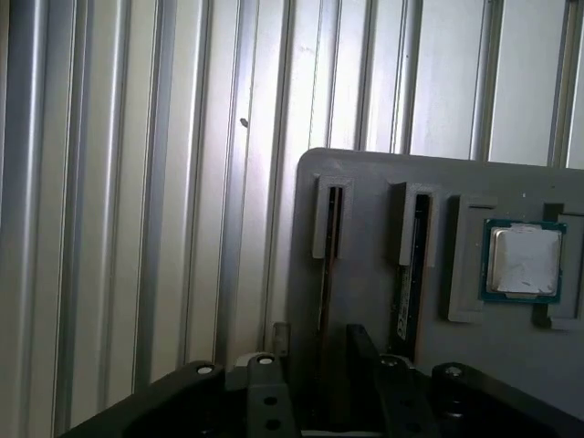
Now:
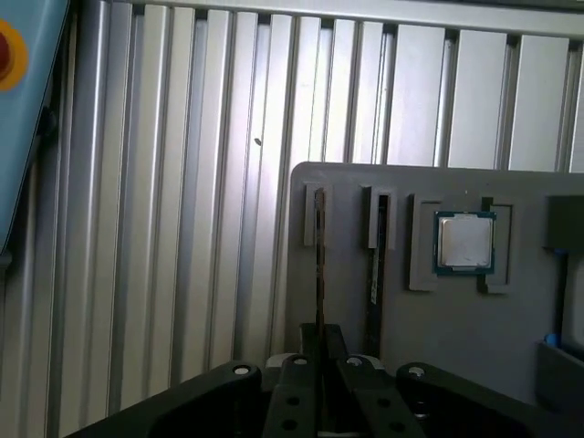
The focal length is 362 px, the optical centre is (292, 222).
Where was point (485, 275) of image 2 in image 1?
[548, 305]
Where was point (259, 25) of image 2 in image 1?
out of view
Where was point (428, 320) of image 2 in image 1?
[469, 362]
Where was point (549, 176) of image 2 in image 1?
out of view
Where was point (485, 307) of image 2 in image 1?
[545, 346]
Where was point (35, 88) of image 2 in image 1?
out of view
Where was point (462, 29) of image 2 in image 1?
out of view
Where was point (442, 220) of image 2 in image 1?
[495, 231]
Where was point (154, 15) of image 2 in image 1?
out of view
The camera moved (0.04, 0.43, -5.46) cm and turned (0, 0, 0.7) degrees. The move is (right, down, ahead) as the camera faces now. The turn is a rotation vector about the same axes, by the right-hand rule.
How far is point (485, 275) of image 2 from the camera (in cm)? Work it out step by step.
Same point in image 1: (548, 305)
Lens distortion: small
With the camera's turn undone = (548, 305) rotated by (0, 0, -0.7) degrees = (549, 302)
Parallax in x = 549 - 485 = 64 px
Pixels from centre = 549 - 292 = 257 px
Depth = (focal length · move right - pixels from centre · move ahead) / parallax = (362 · 0.04 - 257 · (-5.46)) / 64 = (14.48 - (-1403.22)) / 64 = 1417.7 / 64 = 22.2 cm
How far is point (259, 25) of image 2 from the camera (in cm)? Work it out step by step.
Same point in image 1: out of view, so can't triangulate
Depth by eye ≈ 22.6 cm
